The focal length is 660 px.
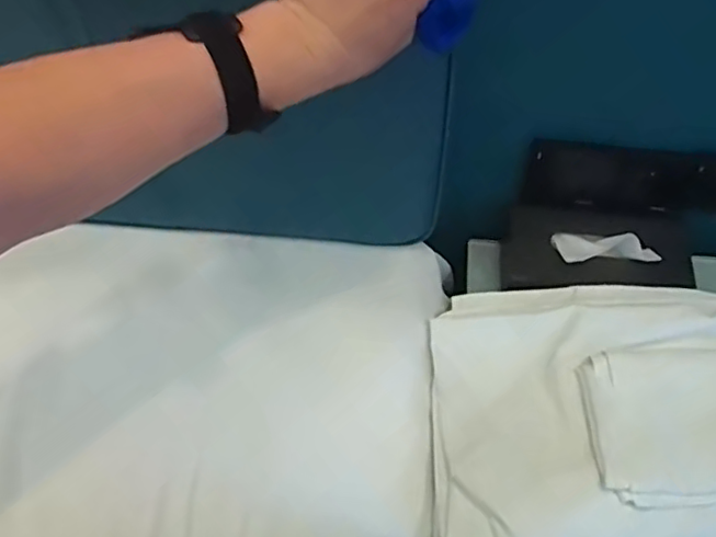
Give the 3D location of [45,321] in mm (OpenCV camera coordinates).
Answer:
(-304, 54, 687)

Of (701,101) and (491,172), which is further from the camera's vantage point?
(491,172)

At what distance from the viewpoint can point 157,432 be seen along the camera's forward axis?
2.108 ft

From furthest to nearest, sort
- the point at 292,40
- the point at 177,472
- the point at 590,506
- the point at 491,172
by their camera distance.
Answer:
the point at 491,172 → the point at 177,472 → the point at 590,506 → the point at 292,40

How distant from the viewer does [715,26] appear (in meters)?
0.552

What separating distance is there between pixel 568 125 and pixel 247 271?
0.366 metres

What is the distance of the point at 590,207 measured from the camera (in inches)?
28.98

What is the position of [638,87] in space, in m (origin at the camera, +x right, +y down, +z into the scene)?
(0.264, -0.170, 0.608)

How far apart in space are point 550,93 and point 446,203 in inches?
6.47

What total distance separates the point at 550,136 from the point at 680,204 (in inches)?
7.22

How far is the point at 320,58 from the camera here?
428 mm

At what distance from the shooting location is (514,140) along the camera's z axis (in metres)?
0.668

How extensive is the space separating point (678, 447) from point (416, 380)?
0.257 meters

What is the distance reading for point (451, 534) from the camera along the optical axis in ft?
1.877

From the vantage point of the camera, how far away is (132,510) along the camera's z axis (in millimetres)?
612

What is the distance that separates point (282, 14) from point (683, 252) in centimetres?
55.2

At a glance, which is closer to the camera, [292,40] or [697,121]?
[292,40]

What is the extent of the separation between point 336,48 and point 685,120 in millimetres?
396

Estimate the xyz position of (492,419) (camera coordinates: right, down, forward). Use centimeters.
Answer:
(13.1, 14.7, 62.7)

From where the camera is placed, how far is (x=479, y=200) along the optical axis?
733mm

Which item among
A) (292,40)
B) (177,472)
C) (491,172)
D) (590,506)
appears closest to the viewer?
(292,40)

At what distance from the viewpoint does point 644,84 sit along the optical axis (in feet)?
1.986

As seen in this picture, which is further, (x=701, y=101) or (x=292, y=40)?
(x=701, y=101)
